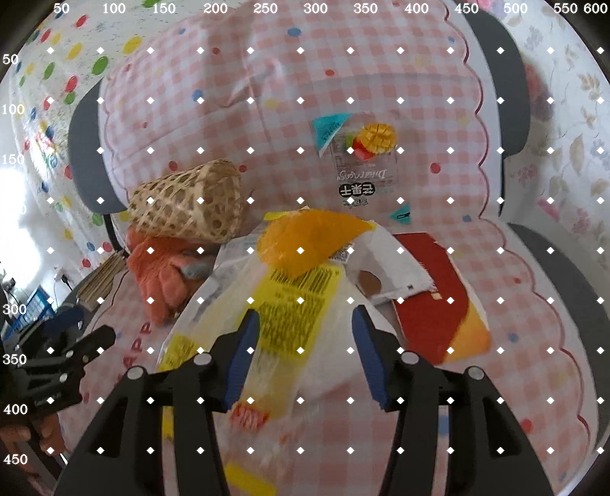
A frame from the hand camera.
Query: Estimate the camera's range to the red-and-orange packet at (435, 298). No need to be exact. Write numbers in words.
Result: seventeen centimetres
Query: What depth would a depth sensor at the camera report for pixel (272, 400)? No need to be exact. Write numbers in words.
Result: eleven centimetres
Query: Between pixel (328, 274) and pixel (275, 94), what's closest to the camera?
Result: pixel (328, 274)
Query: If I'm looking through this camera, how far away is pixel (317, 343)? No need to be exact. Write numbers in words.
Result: twelve centimetres
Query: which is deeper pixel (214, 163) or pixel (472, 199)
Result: pixel (472, 199)
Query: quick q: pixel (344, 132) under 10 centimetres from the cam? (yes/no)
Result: no
